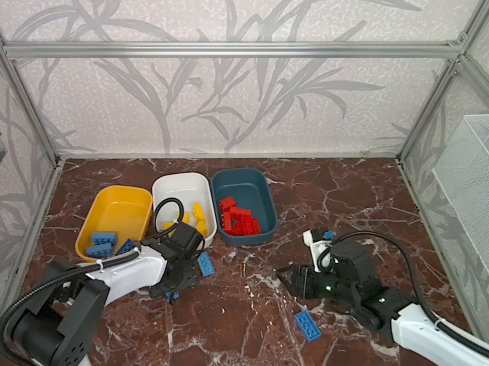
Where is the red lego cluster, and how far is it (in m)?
(237, 221), 1.038 m
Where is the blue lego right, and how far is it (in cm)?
(303, 318), 86.7 cm
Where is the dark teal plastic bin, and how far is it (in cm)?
(251, 187), 113.6 cm
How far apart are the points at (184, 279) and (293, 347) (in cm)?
29.6
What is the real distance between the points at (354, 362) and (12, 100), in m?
1.116
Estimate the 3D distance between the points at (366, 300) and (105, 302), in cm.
44.4
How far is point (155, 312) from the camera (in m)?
0.899
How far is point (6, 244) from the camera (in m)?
1.013
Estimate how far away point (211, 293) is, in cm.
92.7
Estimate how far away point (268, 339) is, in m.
0.856
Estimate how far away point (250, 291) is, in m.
0.932
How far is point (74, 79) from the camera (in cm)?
104.5
